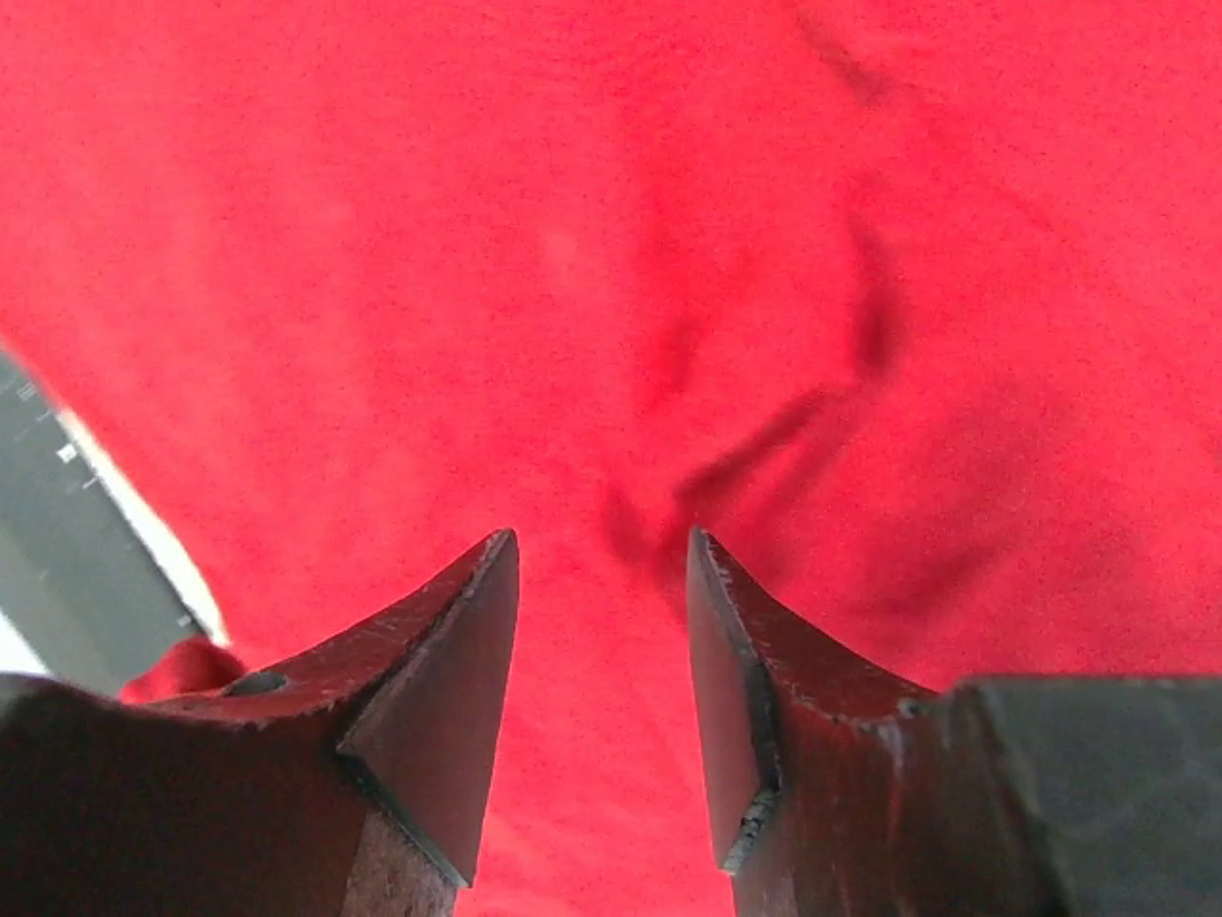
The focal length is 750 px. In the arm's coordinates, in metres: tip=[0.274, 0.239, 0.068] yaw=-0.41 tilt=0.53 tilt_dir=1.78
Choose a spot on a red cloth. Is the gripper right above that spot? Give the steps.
Red cloth: pixel (842, 285)
Spot straight below the gripper: (671, 444)
Gap right in the image ≈ 0.038 m
Gap up in the image ≈ 0.044 m
Image right, in the arm's axes = (cos(yaw), sin(yaw)) = (cos(-0.41), sin(-0.41)) = (0.917, -0.399)
Image up, in the arm's axes = (-sin(yaw), cos(yaw)) = (0.399, 0.917)
Move = gap right * image right + gap up * image up = 0.038 * (0.917, -0.399) + 0.044 * (0.399, 0.917) = (0.052, 0.025) m
Target = tip + move = (0.274, 0.239) + (0.052, 0.025) = (0.326, 0.264) m
Distance to move = sqrt(0.052^2 + 0.025^2) = 0.058 m
Lined up (within 0.02 m)? 0.058 >= 0.02, so no
